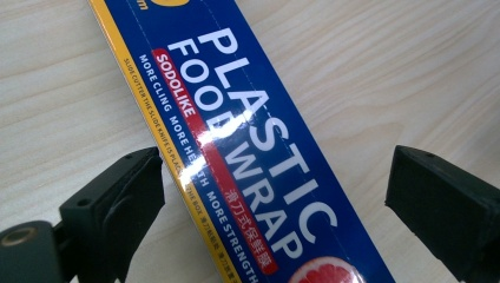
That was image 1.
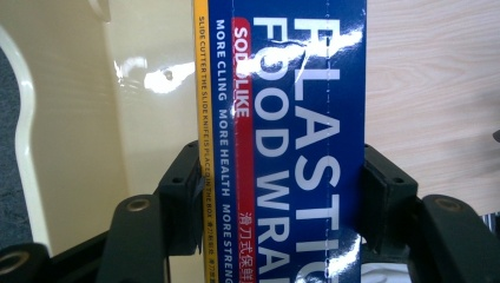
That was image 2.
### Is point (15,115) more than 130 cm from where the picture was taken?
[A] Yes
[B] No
B

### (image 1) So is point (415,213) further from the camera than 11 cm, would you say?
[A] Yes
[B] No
B

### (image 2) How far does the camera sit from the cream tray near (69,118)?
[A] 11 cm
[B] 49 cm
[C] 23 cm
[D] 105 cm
C

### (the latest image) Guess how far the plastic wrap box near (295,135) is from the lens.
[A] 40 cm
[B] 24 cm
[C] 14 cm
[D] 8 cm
D

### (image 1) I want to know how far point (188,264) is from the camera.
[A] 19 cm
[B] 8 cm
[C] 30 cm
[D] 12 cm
D

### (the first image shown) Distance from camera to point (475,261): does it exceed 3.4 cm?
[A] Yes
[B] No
A

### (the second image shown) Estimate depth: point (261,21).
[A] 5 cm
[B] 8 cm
B

